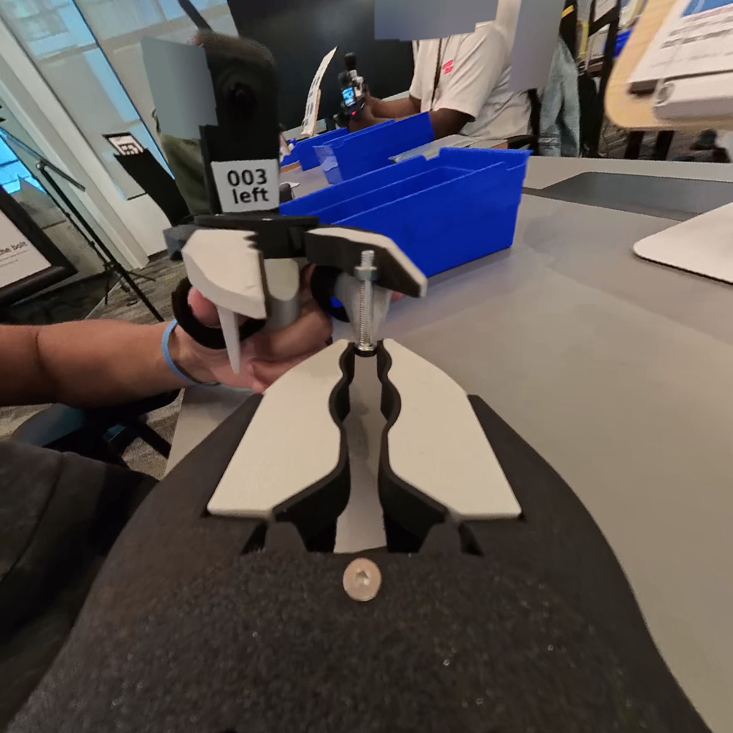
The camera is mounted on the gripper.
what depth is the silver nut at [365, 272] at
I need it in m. 0.123m
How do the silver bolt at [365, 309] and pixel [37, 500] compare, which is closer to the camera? the silver bolt at [365, 309]
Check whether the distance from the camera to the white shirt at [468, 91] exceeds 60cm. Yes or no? yes
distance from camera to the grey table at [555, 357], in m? 0.242m
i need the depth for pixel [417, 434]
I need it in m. 0.081m
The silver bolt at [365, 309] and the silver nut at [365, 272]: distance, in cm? 1.6cm
